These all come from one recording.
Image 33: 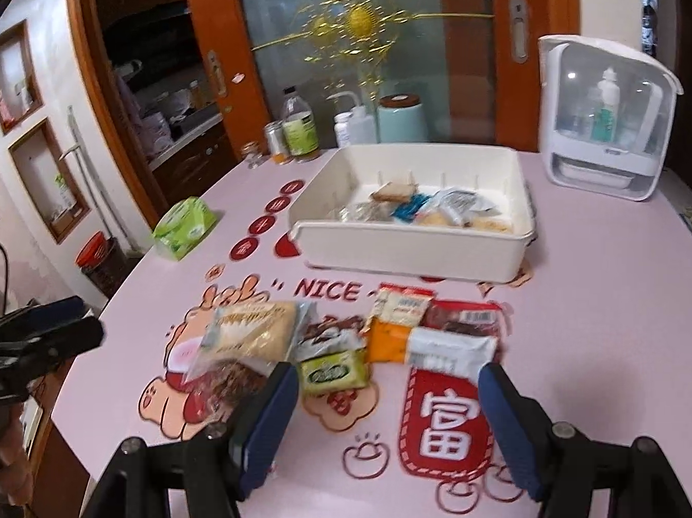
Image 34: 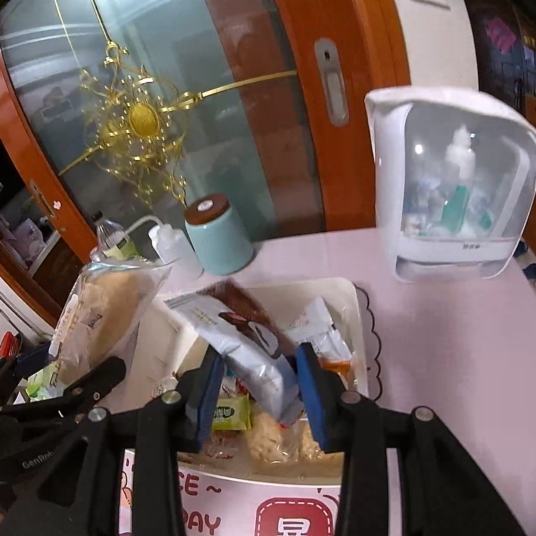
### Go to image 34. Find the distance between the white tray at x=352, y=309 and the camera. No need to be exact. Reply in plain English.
The distance between the camera and the white tray at x=352, y=309 comes out to 30 cm.

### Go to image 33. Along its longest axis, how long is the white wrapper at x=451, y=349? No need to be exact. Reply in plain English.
The longest side of the white wrapper at x=451, y=349 is approximately 8 cm.

